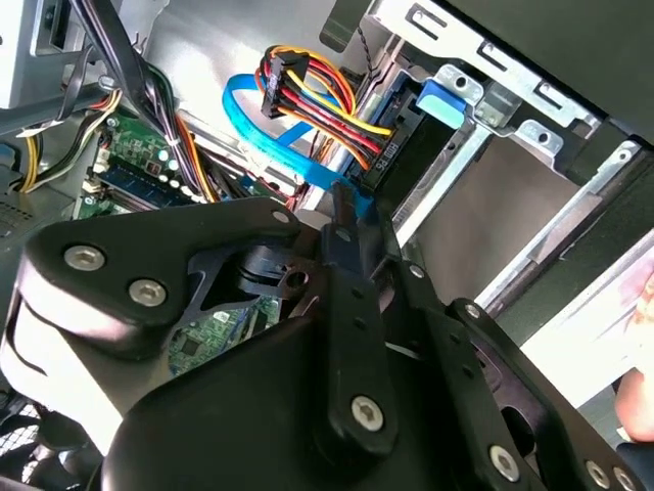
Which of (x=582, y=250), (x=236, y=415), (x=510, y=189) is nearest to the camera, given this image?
(x=236, y=415)

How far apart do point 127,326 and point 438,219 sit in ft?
0.865

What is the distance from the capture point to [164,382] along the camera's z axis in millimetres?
70

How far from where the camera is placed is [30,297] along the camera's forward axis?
6.9 cm

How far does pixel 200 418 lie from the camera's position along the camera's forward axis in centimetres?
6.2

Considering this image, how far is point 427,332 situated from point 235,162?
193 millimetres

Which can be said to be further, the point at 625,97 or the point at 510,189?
the point at 510,189

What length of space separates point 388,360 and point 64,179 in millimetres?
338

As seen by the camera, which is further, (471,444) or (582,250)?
(582,250)

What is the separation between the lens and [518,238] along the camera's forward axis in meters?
0.194

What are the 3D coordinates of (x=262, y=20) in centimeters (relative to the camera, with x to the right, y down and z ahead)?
(-4.3, -14.9, 27.1)

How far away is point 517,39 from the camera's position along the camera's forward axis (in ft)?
0.373

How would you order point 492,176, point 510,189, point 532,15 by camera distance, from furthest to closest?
point 492,176 → point 510,189 → point 532,15

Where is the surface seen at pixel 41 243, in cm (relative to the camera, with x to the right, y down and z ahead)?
(-5.0, 0.0, 7.0)

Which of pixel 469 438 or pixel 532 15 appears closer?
pixel 469 438

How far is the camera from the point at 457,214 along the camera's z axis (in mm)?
276

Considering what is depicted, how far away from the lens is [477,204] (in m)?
0.253

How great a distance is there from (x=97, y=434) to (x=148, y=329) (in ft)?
0.062

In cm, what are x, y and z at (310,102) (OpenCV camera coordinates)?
(-0.6, -5.1, 14.9)

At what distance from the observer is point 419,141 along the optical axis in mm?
150

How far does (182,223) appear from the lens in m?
0.093

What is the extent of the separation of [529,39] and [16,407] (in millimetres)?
414

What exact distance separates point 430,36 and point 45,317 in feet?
0.391
